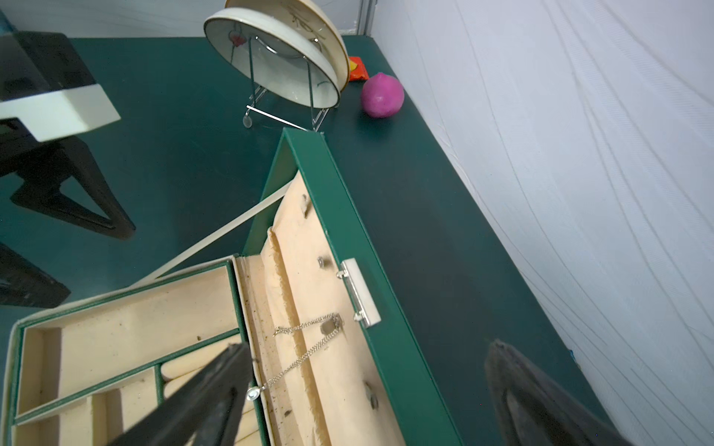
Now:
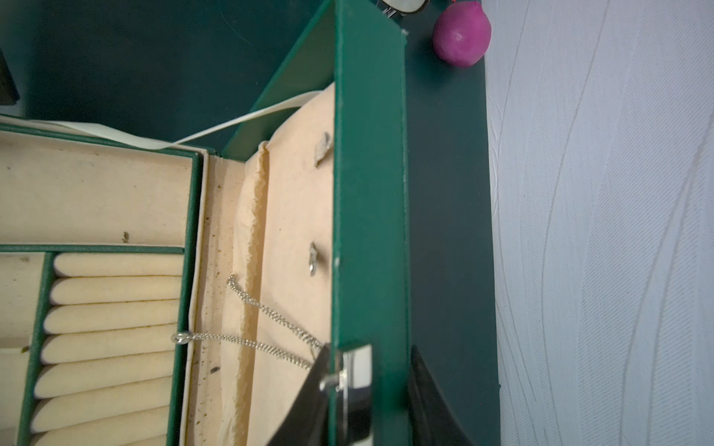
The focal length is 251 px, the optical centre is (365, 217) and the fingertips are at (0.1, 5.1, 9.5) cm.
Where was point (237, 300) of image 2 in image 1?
[286, 338]
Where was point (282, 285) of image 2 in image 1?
[311, 305]
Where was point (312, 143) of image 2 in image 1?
[298, 206]
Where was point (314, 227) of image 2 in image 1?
[317, 251]
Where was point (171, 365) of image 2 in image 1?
[255, 420]
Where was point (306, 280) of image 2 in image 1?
[322, 281]
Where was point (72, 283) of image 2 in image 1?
[175, 382]
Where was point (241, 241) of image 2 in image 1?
[275, 299]
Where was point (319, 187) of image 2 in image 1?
[311, 227]
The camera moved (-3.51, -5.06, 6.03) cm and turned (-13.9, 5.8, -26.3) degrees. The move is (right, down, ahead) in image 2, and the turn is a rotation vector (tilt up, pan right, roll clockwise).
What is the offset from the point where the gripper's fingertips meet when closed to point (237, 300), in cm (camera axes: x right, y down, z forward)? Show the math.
In image 1: (286, 338)
Lens distortion: small
Corrected for the turn = (286, 338) rotated by (13.9, -5.8, 26.3) degrees = (232, 224)
Parallax in y = 224 - 300 = -76 px
Pixels from centre = 224 - 217 = 7 px
Depth = (focal length * move down - pixels from centre * move ahead) / parallax = (251 * (-5.06) - 7 * 6.03) / (-76) = (-1270.06 - 42.21) / (-76) = -1312.27 / (-76) = 17.3 cm
Right of the camera ≈ -9.0 cm
Down from the camera ≈ 5.4 cm
Offset = (right, down, depth) - fingertips = (-9.0, 5.4, 17.3) - (0.1, 5.1, 9.5) = (-9.1, 0.3, 7.8) cm
Between the fingers? no
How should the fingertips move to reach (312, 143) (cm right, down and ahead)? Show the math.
In image 1: (298, 206)
Lens distortion: small, but non-square pixels can throw off triangulation
Estimated depth ≈ 12.8 cm
Right of the camera ≈ -2.7 cm
Down from the camera ≈ -3.5 cm
Offset = (right, down, depth) - fingertips = (-2.7, -3.5, 12.8) - (0.1, 5.1, 9.5) = (-2.8, -8.6, 3.3) cm
Between the fingers? no
